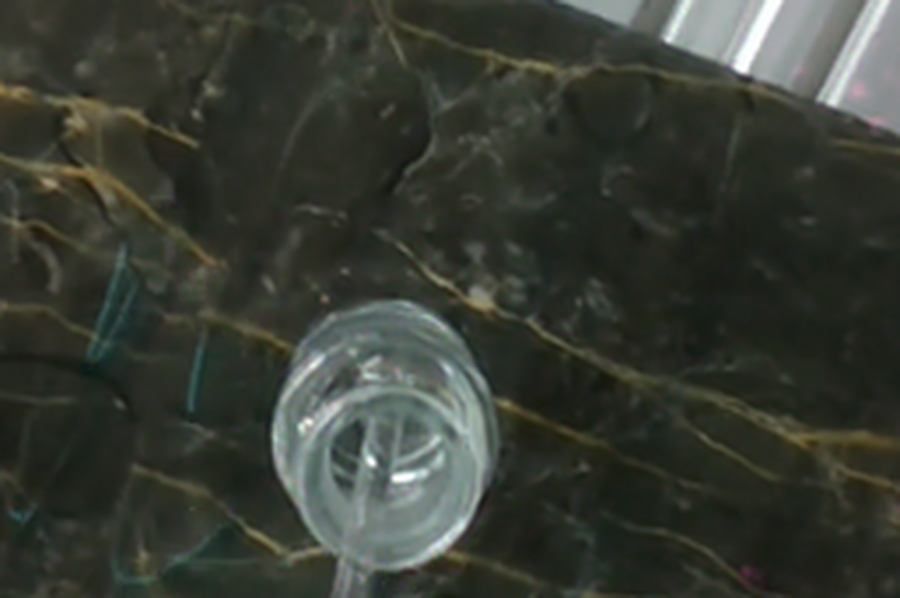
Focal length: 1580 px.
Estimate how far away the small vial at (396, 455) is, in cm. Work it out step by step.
Real size ≈ 5.8 cm
Opposite edges: (324, 324), (446, 544)
Size in pixels = √((446 − 324)² + (544 − 324)²) = 252 px
Distance from the camera = focal length × real size / size in pixels = 1580 × 5.8 / 252 = 36.4 cm
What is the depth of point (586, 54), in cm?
36.3
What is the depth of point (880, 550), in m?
0.375
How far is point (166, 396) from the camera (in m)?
0.372
